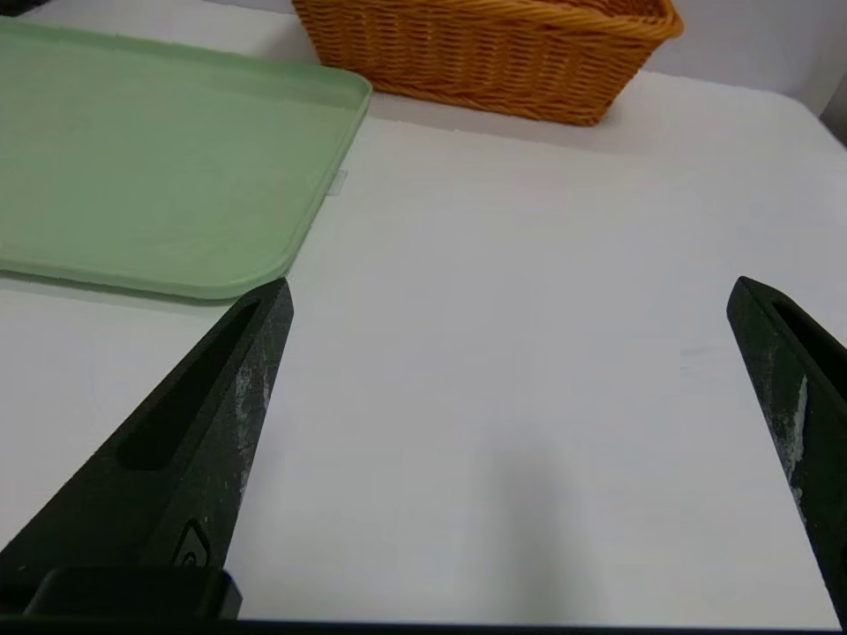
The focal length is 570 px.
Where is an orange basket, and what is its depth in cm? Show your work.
Position in the image: (530, 58)
Edges: (322, 62), (644, 62)
Size in the image = 644 - 322 = 322 px
Real size ~ 24.1 cm
Distance = focal length * real size / size in the image = 570 * 24.1 / 322 = 42.7 cm
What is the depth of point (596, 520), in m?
0.203
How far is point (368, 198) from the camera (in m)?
0.335
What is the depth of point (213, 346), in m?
0.096
